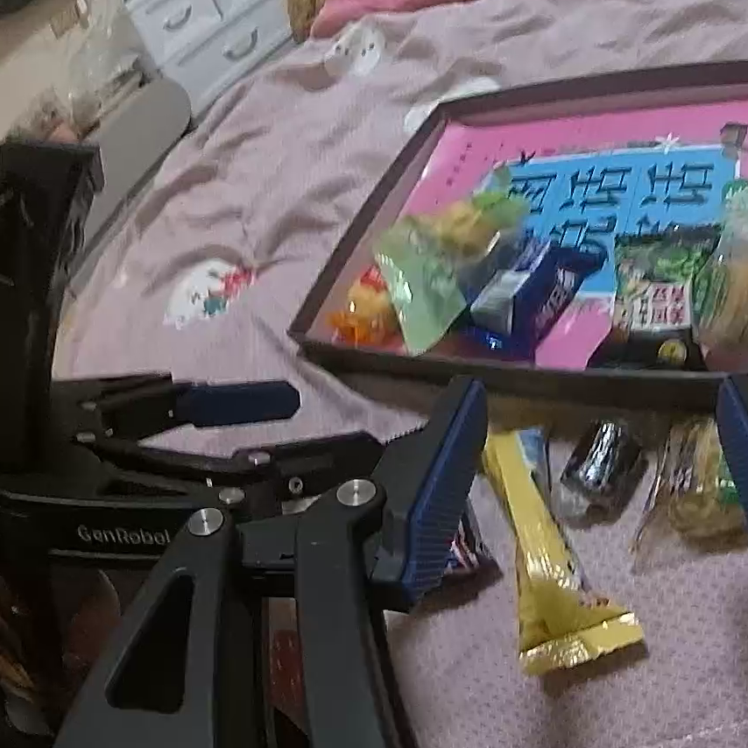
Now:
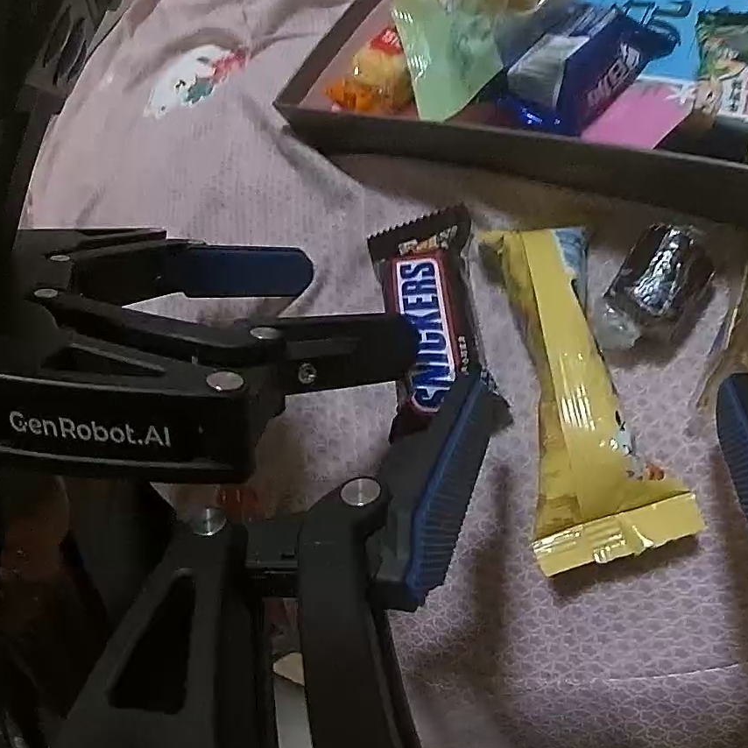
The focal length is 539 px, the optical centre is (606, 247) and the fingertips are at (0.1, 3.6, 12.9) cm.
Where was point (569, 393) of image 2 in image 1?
[533, 552]
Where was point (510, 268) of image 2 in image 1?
[487, 464]
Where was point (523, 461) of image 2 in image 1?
[509, 603]
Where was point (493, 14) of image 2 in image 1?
[453, 260]
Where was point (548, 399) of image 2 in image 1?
[520, 558]
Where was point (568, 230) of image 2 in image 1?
[528, 431]
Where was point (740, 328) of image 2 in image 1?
[662, 491]
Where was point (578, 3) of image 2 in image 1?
[521, 236]
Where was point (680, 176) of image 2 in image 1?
[609, 383]
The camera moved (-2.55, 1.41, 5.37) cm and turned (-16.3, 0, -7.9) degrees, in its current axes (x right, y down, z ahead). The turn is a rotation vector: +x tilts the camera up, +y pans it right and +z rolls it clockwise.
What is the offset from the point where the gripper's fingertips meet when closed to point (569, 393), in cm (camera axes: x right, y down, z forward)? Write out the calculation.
In image 1: (533, 552)
Lens distortion: too large to triangulate
Depth ≈ 12.4 cm
Right of the camera = (x - centre x) × depth / focal length = (569 - 606) × 12.4 / 539 = -0.9 cm
Down from the camera = (y - centre y) × depth / focal length = (393 - 247) × 12.4 / 539 = 3.4 cm
From the fingertips = (right, down, depth) - fingertips = (-0.9, 3.4, 12.4) - (0.1, 3.6, 12.9) = (-1.0, -0.2, -0.5) cm
Would closing now pinch that exact spot? yes
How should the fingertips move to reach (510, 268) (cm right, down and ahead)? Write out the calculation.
In image 1: (487, 464)
Lens distortion: too large to triangulate
Depth ≈ 16.0 cm
Right of the camera = (x - centre x) × depth / focal length = (510 - 606) × 16.0 / 539 = -2.8 cm
Down from the camera = (y - centre y) × depth / focal length = (268 - 247) × 16.0 / 539 = 0.6 cm
From the fingertips = (right, down, depth) - fingertips = (-2.8, 0.6, 16.0) - (0.1, 3.6, 12.9) = (-2.9, -3.0, 3.1) cm
Would closing now pinch that exact spot? no
